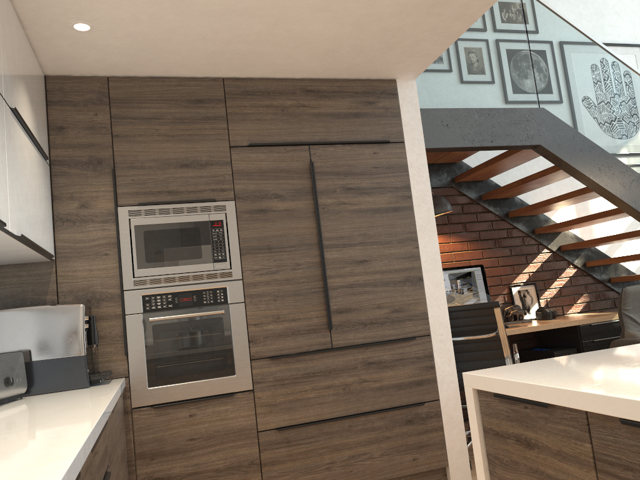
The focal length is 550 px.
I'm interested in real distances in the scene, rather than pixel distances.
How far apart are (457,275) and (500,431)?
327cm

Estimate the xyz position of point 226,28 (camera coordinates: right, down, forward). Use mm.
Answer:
(-431, -976, 2557)

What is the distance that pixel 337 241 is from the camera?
312 cm

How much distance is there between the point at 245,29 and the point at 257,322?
4.79 feet

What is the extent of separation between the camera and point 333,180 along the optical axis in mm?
3163

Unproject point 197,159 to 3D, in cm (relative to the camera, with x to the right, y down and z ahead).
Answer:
(-66, -43, 296)

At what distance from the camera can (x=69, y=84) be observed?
284cm

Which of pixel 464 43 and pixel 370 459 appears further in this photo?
pixel 464 43

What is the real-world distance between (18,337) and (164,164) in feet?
3.57

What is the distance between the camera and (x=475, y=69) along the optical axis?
3793 mm

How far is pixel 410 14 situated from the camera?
8.61 ft

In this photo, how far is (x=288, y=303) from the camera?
2.99m

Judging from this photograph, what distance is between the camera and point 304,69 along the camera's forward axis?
3.09 metres

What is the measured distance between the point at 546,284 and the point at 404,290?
2469 millimetres

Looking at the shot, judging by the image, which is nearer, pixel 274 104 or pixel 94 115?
pixel 94 115

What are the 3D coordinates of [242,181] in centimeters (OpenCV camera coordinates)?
(-42, -32, 302)

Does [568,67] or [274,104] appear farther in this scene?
[568,67]

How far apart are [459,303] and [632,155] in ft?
5.58

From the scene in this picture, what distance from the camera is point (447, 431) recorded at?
313cm

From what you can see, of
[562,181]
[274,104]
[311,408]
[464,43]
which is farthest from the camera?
[562,181]

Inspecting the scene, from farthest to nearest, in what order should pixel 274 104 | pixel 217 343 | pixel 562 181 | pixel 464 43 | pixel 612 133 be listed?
pixel 562 181, pixel 217 343, pixel 612 133, pixel 464 43, pixel 274 104

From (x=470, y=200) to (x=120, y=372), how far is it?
3.41 m

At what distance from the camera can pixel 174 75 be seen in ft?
9.80
